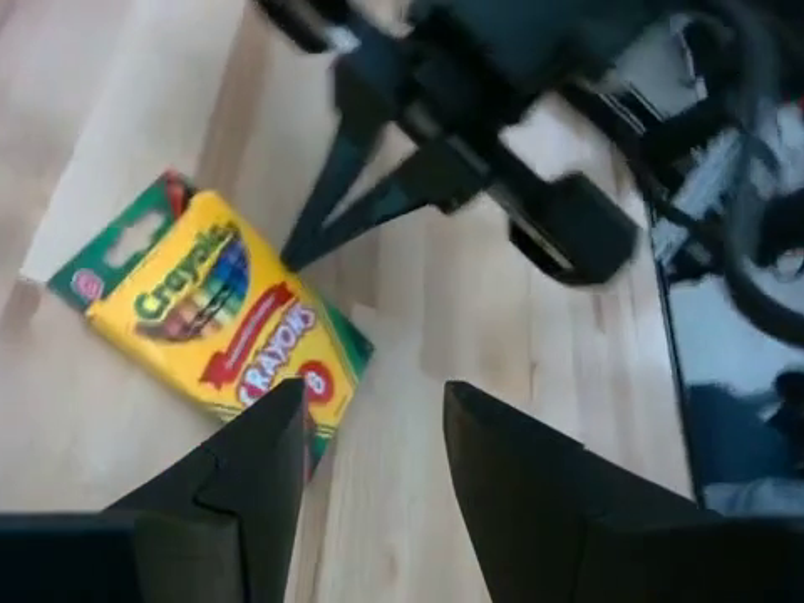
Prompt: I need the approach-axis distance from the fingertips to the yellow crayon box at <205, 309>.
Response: Around 8.9 centimeters to go.

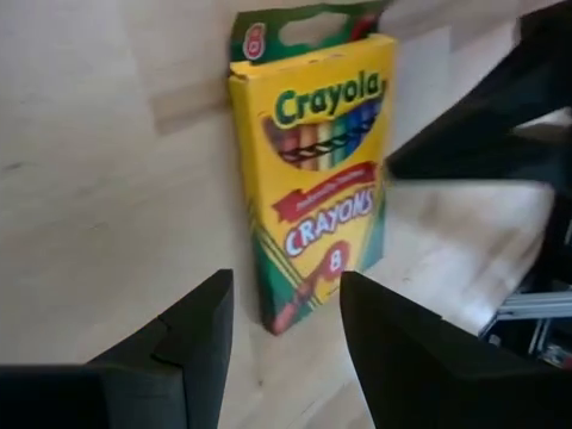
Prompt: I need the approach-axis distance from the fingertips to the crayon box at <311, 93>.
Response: Around 2.9 centimeters to go.

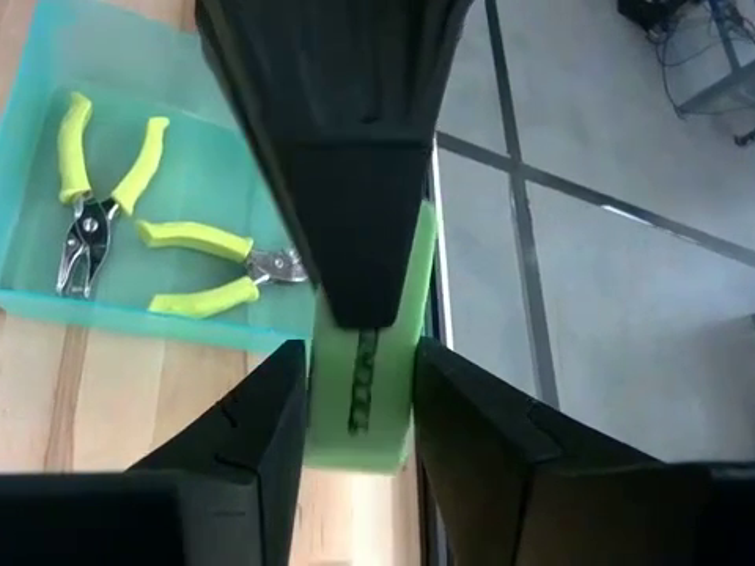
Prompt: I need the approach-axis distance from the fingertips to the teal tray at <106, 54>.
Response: Around 25.8 centimeters to go.

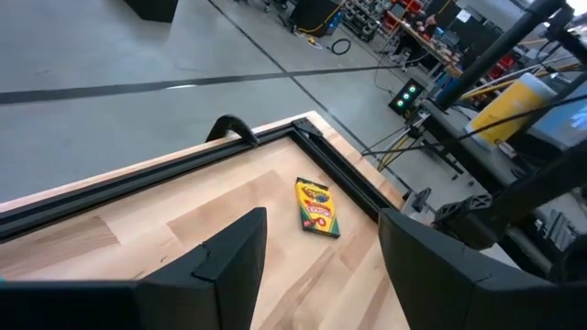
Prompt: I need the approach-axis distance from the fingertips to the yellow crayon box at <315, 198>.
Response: Around 38.0 centimeters to go.

